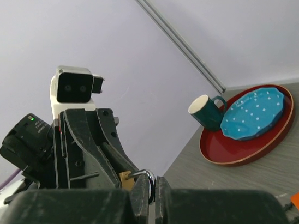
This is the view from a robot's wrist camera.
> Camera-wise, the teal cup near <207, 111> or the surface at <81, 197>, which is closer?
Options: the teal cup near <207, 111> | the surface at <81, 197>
the surface at <81, 197>
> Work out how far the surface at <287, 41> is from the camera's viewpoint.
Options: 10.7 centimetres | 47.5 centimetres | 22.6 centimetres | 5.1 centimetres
47.5 centimetres
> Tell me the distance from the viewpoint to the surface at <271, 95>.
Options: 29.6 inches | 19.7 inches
19.7 inches
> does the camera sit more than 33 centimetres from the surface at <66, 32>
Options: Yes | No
Yes
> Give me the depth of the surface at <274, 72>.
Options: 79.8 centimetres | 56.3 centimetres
56.3 centimetres
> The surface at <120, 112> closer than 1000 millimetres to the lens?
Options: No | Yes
Yes
